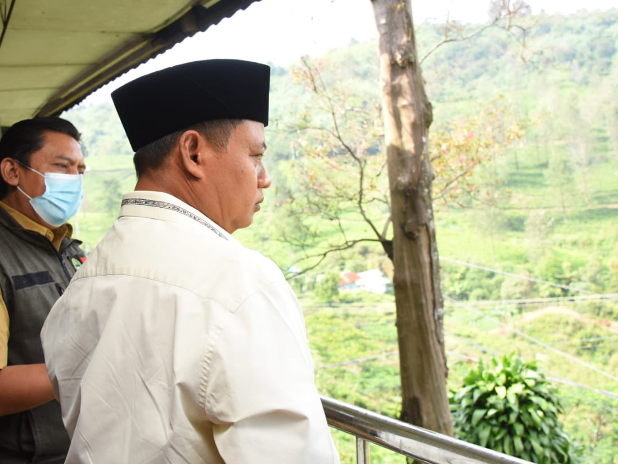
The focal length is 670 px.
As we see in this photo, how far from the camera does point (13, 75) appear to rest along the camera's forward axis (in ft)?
13.9

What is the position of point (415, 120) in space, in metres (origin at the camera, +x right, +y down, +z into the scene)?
(0.88, -0.91, 5.49)

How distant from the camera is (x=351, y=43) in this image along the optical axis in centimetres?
2987

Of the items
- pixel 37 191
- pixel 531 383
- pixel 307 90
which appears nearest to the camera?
pixel 37 191

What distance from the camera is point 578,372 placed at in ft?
78.4

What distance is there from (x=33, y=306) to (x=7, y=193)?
1.25ft

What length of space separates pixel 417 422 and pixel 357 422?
4.31 m

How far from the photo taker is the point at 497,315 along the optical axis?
27.2 metres

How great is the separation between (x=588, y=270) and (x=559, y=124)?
28.2ft

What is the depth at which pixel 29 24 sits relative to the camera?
10.3ft

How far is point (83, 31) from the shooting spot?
3.37m

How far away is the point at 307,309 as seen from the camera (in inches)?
1052

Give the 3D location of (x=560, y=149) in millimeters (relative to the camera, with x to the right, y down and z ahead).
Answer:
(12292, -4020, 32464)

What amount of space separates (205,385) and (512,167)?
34.1 metres

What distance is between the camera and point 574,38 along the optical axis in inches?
1378

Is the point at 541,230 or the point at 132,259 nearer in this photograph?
the point at 132,259

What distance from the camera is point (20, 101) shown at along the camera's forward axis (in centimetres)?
515

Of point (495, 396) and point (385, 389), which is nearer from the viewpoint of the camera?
point (495, 396)

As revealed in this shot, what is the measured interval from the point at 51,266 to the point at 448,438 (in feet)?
3.52

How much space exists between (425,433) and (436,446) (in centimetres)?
4

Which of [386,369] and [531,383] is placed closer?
[531,383]

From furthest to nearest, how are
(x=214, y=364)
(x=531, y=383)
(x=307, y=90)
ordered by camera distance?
1. (x=307, y=90)
2. (x=531, y=383)
3. (x=214, y=364)

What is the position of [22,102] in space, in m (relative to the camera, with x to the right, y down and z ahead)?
(-2.22, -1.00, 5.23)
